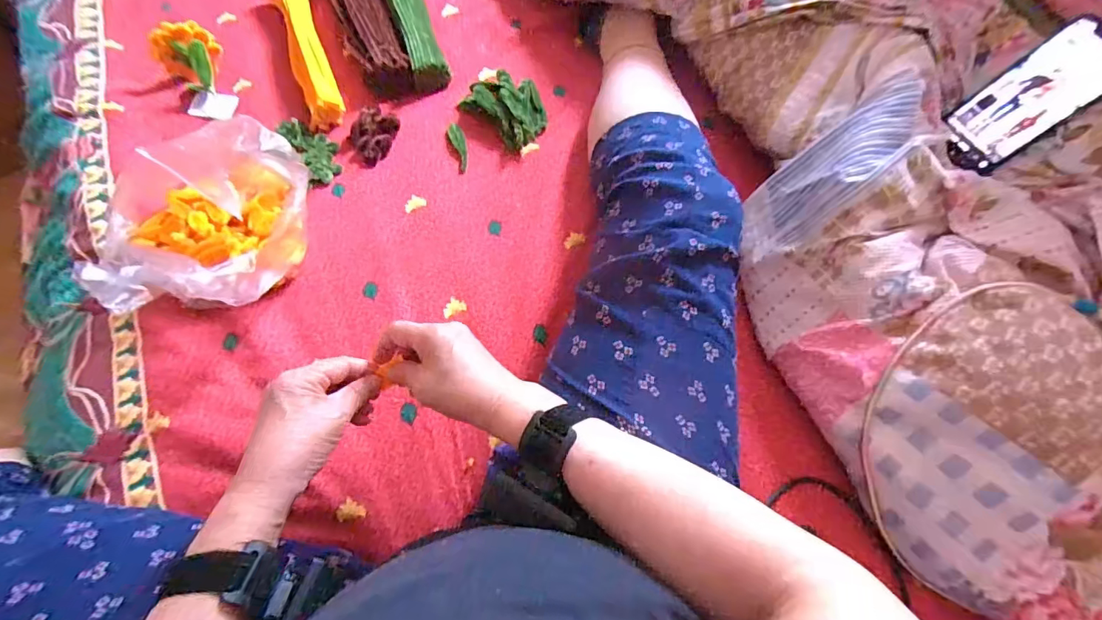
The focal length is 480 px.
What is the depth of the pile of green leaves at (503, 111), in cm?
63.7
